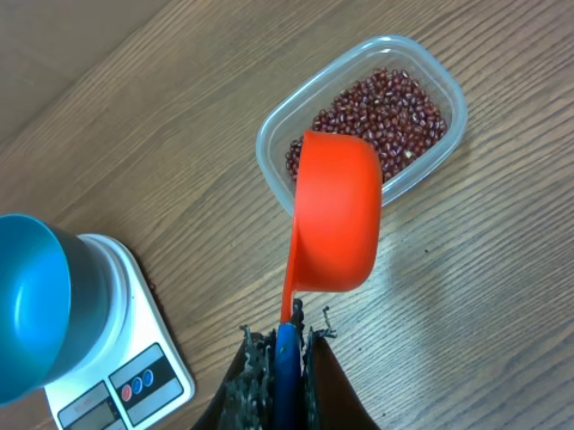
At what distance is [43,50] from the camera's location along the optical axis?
0.478 metres

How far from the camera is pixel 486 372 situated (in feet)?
0.983

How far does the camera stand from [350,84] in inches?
13.09

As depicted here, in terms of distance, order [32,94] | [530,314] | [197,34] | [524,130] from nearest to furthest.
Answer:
[530,314] < [524,130] < [197,34] < [32,94]

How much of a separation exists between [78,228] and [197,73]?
9.26 inches

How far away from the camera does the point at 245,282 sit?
1.262ft

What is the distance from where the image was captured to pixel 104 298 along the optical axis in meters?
0.374

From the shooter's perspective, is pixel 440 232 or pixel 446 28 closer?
pixel 440 232

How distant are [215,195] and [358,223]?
0.314 meters

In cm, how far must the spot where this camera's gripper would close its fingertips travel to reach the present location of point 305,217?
4.0

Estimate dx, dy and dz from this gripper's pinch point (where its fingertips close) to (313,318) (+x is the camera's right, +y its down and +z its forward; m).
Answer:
(0.022, 0.060, 0.259)

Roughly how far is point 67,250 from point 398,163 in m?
0.291

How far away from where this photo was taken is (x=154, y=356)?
1.243 ft

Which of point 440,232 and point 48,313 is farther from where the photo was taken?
point 48,313

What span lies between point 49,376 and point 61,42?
1.271ft

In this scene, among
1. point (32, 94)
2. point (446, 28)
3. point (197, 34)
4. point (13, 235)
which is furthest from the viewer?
point (32, 94)

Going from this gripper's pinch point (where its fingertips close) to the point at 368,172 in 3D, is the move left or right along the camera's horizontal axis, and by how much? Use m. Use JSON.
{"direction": "right", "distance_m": 0.024}

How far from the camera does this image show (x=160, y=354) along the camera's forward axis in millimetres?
377

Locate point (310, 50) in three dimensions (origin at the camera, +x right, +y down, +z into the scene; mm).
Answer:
(25, -176, 413)

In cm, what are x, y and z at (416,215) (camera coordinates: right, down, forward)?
(11.5, 0.1, 34.1)

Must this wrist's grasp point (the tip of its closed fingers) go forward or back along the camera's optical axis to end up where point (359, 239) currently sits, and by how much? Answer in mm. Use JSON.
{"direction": "forward", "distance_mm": 24}

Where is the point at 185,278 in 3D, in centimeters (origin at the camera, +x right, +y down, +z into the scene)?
(-10.5, 6.7, 40.8)

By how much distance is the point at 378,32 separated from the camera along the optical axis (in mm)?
390

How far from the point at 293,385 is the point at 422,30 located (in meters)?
0.392

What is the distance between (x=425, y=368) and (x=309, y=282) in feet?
0.795

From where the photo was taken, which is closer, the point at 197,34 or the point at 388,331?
the point at 388,331

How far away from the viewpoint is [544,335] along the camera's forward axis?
291 mm
